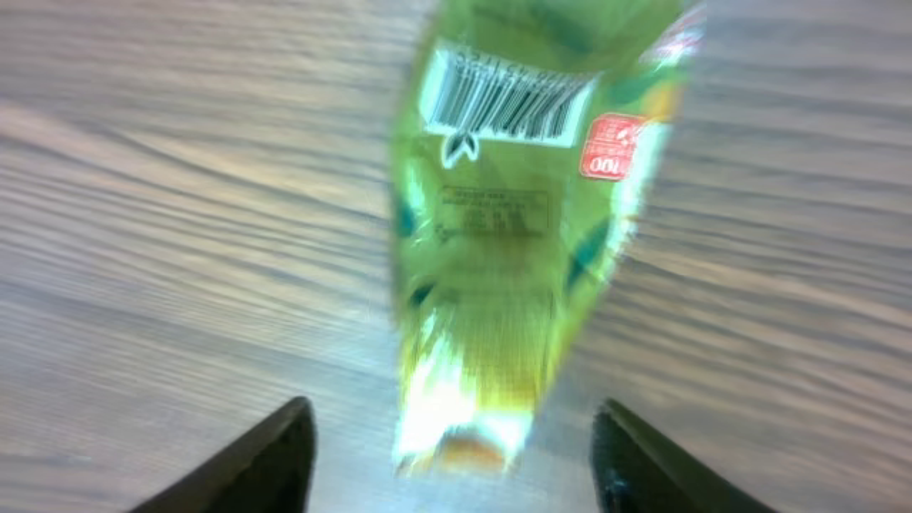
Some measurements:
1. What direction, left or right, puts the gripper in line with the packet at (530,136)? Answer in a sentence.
The packet at (530,136) lies to the gripper's right.
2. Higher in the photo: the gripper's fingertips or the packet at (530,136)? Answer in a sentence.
The packet at (530,136) is higher in the photo.
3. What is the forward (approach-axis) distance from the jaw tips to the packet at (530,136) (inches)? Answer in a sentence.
The remaining forward travel before the fingers are even with the packet at (530,136) is 1.1 in.
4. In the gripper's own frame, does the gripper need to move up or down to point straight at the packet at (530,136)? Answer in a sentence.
To aim directly at the packet at (530,136), the end effector must shift, in its own frame, up.
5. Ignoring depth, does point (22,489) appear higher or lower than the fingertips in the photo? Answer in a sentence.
Point (22,489) is lower in the photo.
